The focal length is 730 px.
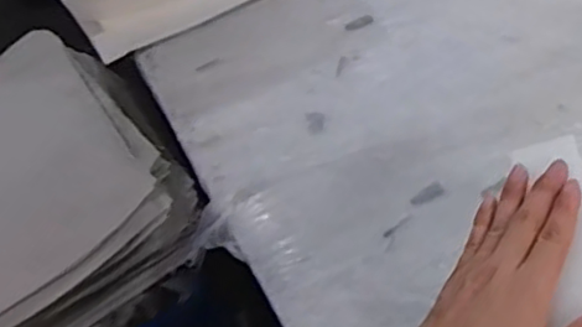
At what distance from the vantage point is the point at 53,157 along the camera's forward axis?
4.198 feet

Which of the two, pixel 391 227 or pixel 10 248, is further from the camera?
pixel 10 248

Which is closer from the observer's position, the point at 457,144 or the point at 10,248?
the point at 457,144

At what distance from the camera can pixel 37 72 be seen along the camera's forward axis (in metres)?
1.375

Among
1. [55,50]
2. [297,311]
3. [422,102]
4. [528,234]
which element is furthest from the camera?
[55,50]

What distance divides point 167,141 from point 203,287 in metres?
0.321

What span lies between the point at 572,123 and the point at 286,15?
529 millimetres

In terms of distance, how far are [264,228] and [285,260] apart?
2.33 inches

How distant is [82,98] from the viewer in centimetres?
131.4

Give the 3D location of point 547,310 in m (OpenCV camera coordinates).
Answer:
(0.167, 0.096, 0.459)

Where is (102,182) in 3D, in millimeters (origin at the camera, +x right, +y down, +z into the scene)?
(-293, 27, 1229)

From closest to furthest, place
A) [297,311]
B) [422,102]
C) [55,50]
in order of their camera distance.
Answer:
1. [297,311]
2. [422,102]
3. [55,50]

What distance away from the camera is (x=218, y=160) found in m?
1.150

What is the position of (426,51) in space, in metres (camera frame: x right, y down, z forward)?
(0.225, -0.186, 1.174)

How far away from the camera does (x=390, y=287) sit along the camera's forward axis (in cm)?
99.5

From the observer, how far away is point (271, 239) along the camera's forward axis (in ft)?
3.502

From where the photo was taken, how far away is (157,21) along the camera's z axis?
1279mm

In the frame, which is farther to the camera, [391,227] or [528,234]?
[391,227]

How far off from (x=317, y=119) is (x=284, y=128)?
5.5 centimetres

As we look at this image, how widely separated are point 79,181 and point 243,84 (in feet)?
0.983

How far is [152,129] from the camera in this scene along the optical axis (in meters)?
1.255

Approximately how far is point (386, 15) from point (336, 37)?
9.8 centimetres

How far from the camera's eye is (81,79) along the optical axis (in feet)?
4.360
